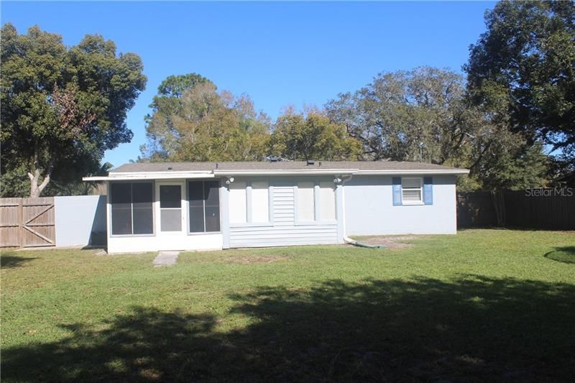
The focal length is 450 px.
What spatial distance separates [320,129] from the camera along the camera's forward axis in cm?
2670

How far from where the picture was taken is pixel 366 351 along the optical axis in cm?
468

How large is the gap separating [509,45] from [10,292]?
20.5 metres

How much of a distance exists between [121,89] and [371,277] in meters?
18.3

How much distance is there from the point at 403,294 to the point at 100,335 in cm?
443

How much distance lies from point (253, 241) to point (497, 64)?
14.3 meters

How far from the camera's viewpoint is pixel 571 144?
20.9 metres

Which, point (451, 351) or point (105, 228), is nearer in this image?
point (451, 351)

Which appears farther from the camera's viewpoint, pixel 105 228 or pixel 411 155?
pixel 411 155

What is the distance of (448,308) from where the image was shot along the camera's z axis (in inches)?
245

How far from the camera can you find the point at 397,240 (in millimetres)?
15422

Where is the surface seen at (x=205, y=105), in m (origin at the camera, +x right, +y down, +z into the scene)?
(-6.92, -7.32, 38.53)

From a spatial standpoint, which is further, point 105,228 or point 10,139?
point 10,139

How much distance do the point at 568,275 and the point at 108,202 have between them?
38.0 ft

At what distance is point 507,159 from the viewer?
20.2 meters

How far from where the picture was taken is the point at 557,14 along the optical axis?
18844 mm

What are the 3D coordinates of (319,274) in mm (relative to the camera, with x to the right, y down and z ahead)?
(634, 1653, 9000)

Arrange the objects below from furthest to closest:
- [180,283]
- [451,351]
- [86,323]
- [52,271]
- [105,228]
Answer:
[105,228] → [52,271] → [180,283] → [86,323] → [451,351]

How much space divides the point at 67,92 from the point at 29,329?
17.1 m

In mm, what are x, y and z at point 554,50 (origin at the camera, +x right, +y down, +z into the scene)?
(10540, -5561, 17922)

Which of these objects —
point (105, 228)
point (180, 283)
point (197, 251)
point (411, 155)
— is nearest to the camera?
point (180, 283)

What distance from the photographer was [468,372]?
409 centimetres

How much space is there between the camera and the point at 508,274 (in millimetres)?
8680
